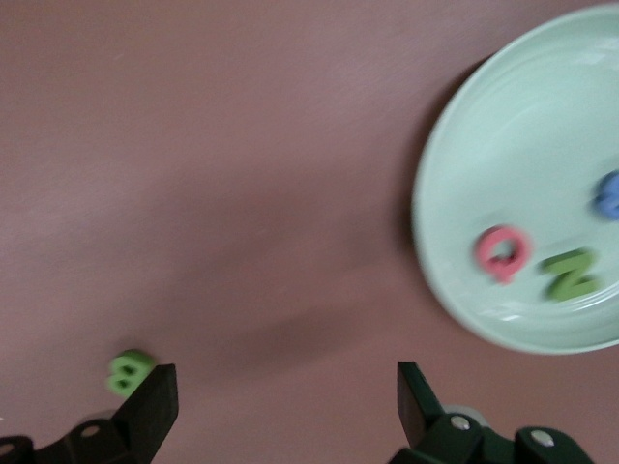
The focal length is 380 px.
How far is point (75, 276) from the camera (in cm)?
25.0
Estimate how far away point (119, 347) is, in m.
0.263
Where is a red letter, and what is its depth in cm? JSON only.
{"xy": [503, 253], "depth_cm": 24.2}
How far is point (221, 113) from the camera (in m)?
0.225
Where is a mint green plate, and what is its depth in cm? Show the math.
Pixel: (513, 145)
Edges: (515, 40), (515, 349)
Size in pixels = 349 - 40 = 309 px
Physical size ≈ 18.0 cm
Distance from the camera = focal length · physical size / size in pixels = 380 · 18.0 / 309 = 22.1 cm
